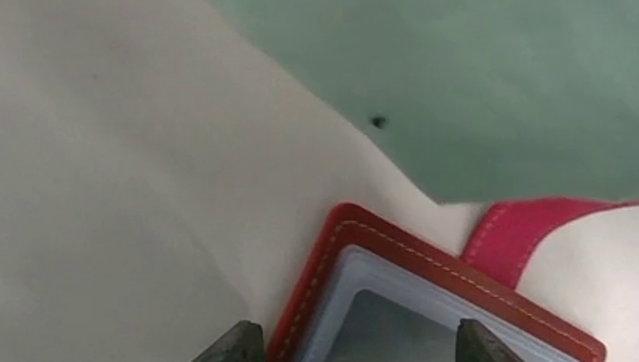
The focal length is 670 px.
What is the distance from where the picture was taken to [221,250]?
14.7cm

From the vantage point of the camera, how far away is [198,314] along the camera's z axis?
14.5 centimetres

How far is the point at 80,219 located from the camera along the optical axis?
0.442 ft

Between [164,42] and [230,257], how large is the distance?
46mm

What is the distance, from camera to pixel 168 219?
0.142 metres

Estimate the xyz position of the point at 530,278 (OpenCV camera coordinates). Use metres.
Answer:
(0.060, 0.028, 0.186)

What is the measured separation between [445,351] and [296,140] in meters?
0.066

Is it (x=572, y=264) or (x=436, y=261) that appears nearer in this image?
(x=436, y=261)

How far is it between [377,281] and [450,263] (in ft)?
0.073

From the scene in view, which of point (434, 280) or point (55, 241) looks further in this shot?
point (434, 280)

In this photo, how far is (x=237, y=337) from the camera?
0.126 metres

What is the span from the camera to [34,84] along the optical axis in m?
0.131

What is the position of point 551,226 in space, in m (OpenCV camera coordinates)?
(0.066, 0.013, 0.186)

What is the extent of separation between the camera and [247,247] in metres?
0.150

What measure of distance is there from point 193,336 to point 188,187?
0.105 ft

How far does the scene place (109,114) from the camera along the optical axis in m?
0.137

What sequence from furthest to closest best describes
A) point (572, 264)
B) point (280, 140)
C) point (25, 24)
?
point (572, 264), point (280, 140), point (25, 24)

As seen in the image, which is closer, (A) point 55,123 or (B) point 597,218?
(A) point 55,123

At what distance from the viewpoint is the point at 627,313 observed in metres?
0.205

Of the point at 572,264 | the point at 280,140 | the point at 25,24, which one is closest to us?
the point at 25,24

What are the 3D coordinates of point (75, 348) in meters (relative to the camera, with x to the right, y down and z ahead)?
(-0.049, 0.034, 0.135)
